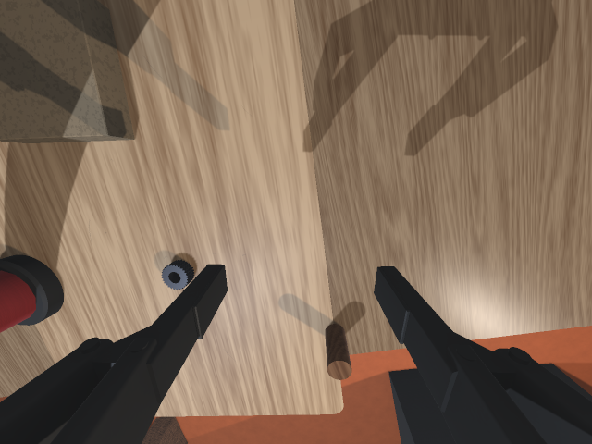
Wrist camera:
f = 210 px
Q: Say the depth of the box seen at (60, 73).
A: 17.8cm.
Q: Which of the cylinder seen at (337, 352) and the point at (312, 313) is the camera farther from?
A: The point at (312, 313).
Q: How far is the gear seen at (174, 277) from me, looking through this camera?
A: 24.5cm.
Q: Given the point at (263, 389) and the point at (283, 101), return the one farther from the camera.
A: The point at (263, 389).
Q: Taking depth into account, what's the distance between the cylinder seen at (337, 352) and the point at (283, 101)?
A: 24.9cm.
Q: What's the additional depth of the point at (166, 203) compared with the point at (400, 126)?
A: 3.7cm.
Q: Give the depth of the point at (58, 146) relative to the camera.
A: 22.5cm.
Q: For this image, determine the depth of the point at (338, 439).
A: 135.6cm.
